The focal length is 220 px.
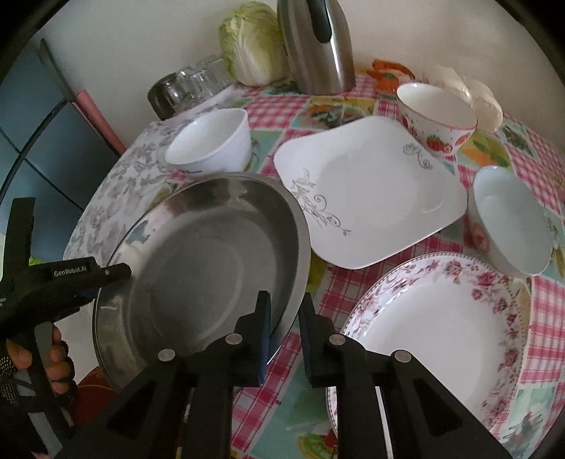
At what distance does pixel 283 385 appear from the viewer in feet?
0.48

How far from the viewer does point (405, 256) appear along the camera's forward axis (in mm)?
171

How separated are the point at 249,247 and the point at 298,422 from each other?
0.522 ft

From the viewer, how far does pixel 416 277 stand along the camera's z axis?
145mm

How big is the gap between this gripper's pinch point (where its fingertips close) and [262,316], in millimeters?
33

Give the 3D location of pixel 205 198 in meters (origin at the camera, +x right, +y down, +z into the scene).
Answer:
(-0.083, -0.049, 0.224)

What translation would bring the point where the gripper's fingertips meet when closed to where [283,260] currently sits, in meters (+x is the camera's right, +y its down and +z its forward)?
(0.000, -0.023, 0.041)

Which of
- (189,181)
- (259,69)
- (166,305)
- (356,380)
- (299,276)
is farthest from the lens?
(259,69)

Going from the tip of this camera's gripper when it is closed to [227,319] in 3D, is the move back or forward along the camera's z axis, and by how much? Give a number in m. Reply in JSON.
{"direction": "forward", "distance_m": 0.042}

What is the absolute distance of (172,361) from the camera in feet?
0.21

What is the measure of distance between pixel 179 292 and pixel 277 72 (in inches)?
17.81

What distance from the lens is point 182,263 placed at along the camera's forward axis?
0.21 m

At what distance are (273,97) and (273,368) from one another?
43.7cm

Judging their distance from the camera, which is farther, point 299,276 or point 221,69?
point 221,69

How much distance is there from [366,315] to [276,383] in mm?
90

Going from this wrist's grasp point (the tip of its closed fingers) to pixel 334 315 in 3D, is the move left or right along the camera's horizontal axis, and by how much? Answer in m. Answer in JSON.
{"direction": "right", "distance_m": 0.042}

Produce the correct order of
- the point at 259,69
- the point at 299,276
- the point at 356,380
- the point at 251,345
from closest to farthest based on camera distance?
the point at 356,380 < the point at 251,345 < the point at 299,276 < the point at 259,69

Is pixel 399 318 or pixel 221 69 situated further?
pixel 221 69

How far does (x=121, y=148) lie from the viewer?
1.10 meters

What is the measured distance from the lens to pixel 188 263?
0.21 meters

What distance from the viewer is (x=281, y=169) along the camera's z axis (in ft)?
0.70

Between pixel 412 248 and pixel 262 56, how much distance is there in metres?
0.43

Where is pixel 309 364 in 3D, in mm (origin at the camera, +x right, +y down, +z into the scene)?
(10, 45, 71)

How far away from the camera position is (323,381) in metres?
0.07

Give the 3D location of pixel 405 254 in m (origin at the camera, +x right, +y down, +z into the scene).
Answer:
(0.111, 0.010, 0.172)

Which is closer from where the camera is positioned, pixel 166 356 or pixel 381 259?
pixel 166 356

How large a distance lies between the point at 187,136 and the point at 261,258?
0.708 ft
